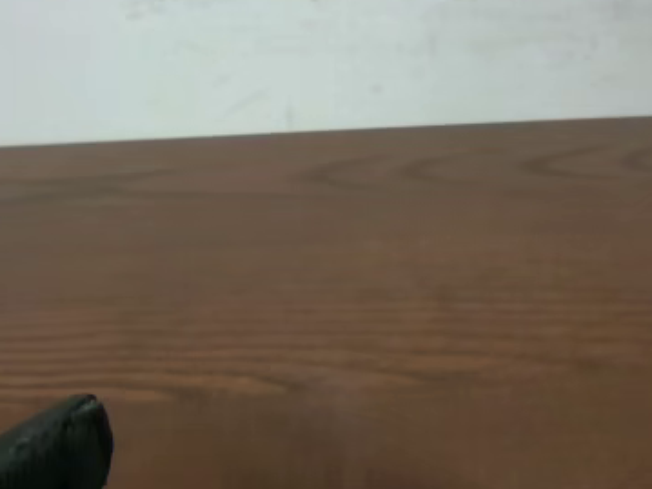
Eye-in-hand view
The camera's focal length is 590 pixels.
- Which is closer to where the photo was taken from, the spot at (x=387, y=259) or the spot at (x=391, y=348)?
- The nearer to the camera, of the spot at (x=387, y=259) and the spot at (x=391, y=348), is the spot at (x=391, y=348).
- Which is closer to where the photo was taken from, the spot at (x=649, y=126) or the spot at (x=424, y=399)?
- The nearer to the camera, of the spot at (x=649, y=126) and the spot at (x=424, y=399), is the spot at (x=424, y=399).
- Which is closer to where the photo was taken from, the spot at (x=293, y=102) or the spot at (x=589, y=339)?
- The nearer to the camera, of the spot at (x=293, y=102) and the spot at (x=589, y=339), is the spot at (x=589, y=339).
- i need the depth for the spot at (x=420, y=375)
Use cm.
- The spot at (x=420, y=375) is at a depth of 32.3 centimetres.
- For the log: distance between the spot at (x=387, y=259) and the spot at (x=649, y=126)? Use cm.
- The distance from the spot at (x=387, y=259) to the spot at (x=649, y=126) is 34.2 centimetres.
